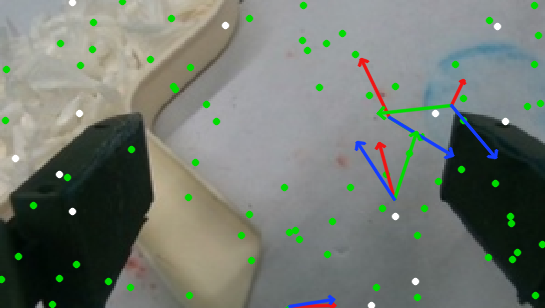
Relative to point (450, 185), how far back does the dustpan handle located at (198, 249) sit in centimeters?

3.4 cm

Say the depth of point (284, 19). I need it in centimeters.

17.4 cm

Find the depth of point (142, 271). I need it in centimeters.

13.3 cm

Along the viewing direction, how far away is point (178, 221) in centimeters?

13.8 cm

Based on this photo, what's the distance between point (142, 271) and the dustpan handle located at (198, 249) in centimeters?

2.0 cm

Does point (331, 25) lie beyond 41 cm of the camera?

no

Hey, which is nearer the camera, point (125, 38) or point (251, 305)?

point (251, 305)

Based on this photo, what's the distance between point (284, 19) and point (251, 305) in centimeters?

11.7 cm

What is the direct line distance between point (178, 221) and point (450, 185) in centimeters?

8.7 cm

